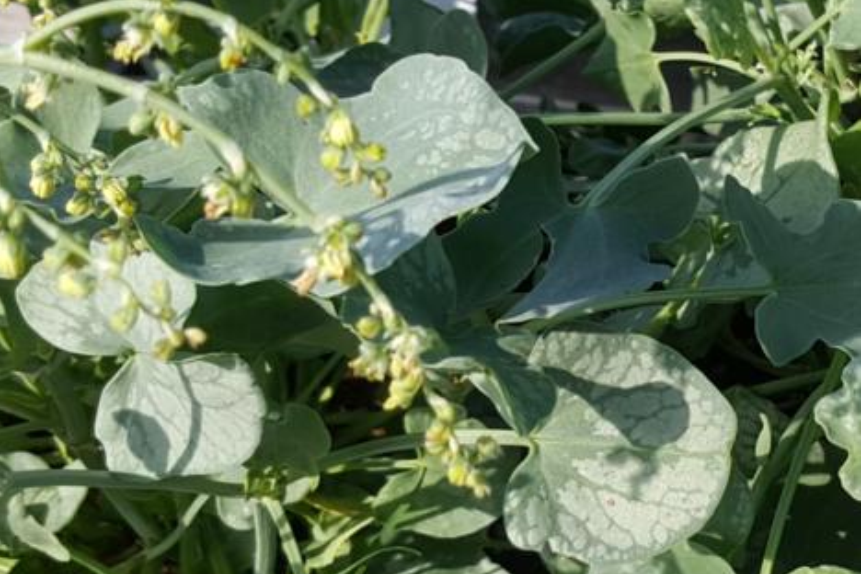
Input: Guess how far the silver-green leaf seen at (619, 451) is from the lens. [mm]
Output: 489
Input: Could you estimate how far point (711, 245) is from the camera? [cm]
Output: 52.7
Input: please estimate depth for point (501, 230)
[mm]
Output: 524
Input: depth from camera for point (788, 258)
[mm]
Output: 502
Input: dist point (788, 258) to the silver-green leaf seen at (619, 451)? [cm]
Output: 5.4
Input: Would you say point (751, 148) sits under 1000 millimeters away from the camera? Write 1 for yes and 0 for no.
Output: 1
